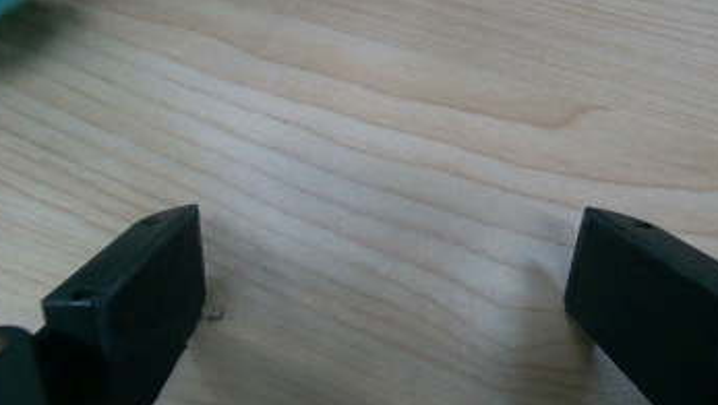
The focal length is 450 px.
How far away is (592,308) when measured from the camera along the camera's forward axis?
8.4cm

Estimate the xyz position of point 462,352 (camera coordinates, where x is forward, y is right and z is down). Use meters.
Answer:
(0.096, 0.022, 0.032)

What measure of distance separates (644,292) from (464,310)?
36 millimetres

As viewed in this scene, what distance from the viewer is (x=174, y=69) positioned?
0.132 meters

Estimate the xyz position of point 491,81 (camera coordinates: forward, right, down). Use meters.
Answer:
(0.132, 0.038, -0.035)

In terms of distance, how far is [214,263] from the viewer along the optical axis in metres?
0.104

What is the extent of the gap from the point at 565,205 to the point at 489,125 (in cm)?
2.9

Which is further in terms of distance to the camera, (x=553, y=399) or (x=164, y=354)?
(x=553, y=399)

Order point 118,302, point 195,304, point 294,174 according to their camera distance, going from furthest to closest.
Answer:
point 294,174 → point 195,304 → point 118,302

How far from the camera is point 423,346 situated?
9.6 cm

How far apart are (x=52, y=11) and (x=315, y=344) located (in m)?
0.139

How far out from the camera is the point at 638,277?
0.074m

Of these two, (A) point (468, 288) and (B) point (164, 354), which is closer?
(B) point (164, 354)

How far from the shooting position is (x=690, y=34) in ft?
0.470

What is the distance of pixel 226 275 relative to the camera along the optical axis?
102 mm

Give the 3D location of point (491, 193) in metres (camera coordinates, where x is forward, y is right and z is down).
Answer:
(0.115, 0.033, -0.002)

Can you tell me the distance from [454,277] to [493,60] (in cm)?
7.0

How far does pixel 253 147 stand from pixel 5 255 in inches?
2.54

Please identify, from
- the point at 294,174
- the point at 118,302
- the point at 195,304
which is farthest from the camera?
the point at 294,174

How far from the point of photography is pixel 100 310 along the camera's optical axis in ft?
0.181

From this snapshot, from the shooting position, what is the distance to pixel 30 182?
0.112 metres

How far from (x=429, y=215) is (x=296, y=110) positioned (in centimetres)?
4.7
